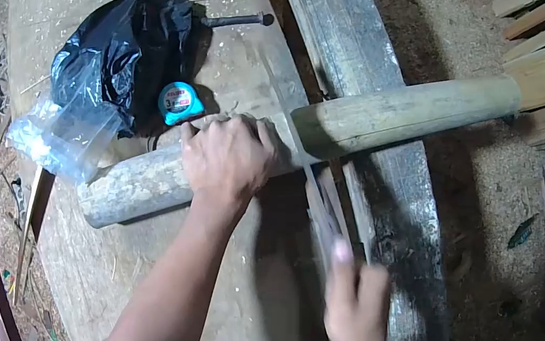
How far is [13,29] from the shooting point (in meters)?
0.465

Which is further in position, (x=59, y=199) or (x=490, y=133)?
(x=490, y=133)

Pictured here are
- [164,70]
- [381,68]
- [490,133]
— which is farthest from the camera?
[490,133]

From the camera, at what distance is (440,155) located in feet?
3.345

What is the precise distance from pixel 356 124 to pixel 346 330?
0.838 feet

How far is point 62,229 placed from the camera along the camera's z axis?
44.3cm

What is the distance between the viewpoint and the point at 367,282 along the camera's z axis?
0.288 metres

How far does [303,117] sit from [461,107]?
248mm

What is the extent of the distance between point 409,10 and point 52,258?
1.345 m

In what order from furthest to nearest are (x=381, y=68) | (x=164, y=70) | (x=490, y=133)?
(x=490, y=133) > (x=381, y=68) > (x=164, y=70)

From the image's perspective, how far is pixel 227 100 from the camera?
488 millimetres

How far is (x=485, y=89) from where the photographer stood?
1.472 ft

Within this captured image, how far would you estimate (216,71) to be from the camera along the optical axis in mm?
489

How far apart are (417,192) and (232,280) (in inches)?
12.58

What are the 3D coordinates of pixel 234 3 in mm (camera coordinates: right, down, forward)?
(-57, -280, 501)

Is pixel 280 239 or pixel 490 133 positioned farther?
pixel 490 133

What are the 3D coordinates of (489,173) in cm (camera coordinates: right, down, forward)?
(83.1, -2.1, 107.6)

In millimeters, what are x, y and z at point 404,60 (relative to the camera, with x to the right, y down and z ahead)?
(483, -414, 1103)

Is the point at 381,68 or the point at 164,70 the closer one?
the point at 164,70

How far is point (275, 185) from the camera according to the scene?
474mm

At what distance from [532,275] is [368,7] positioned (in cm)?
133.8

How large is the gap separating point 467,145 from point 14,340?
142.7cm

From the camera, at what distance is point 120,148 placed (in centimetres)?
46.3
